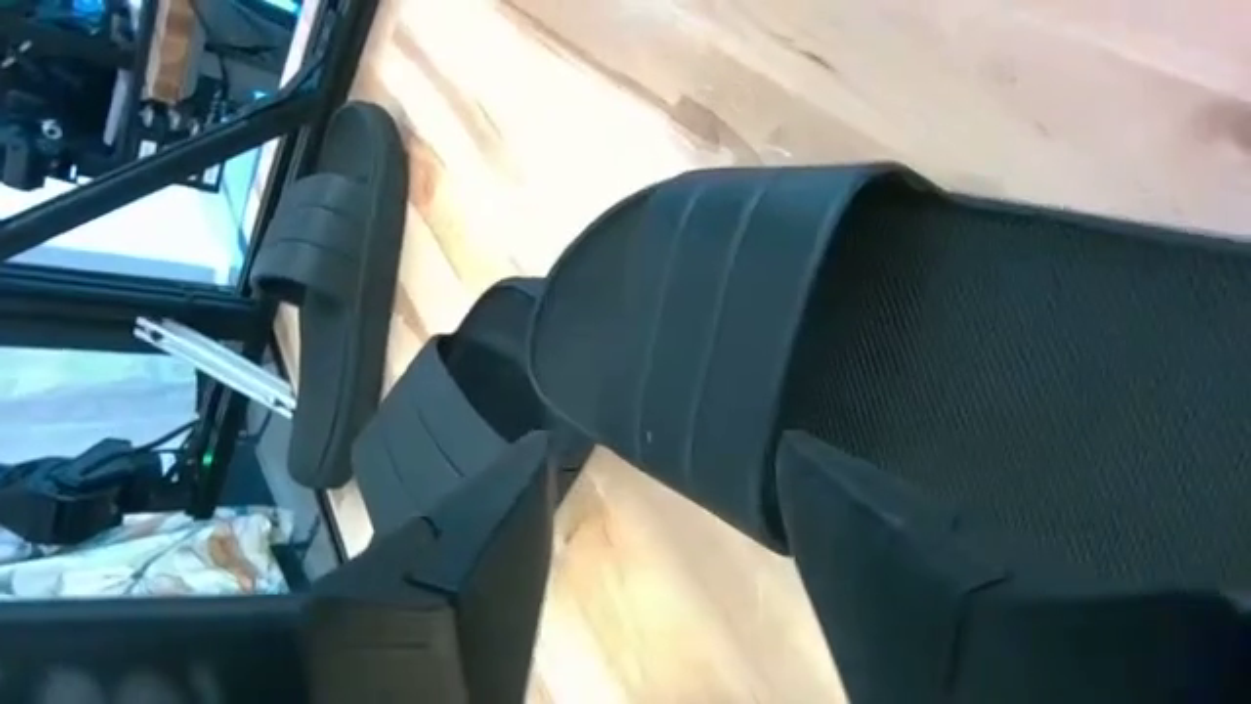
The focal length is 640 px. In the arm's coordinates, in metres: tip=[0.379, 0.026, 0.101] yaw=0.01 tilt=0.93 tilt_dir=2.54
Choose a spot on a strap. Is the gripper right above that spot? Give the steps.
Strap: pixel (724, 335)
Going straight down, the gripper lands at: (869, 453)
Error right in the picture ≈ -0.021 m
Error up in the picture ≈ 0.027 m
Picture right, in the arm's axes = (cos(yaw), sin(yaw)) = (cos(0.01), sin(0.01)) = (1.000, 0.010)
Picture up, in the arm's axes = (-sin(yaw), cos(yaw)) = (-0.010, 1.000)
Move = error right * picture right + error up * picture up = -0.021 * (1.000, 0.010) + 0.027 * (-0.010, 1.000) = (-0.021, 0.027) m
Target = tip + move = (0.379, 0.026) + (-0.021, 0.027) = (0.358, 0.053) m
Distance to move = sqrt((-0.021)^2 + 0.027^2) = 0.034 m
Lined up (within 0.02 m)? 0.034 >= 0.02, so no
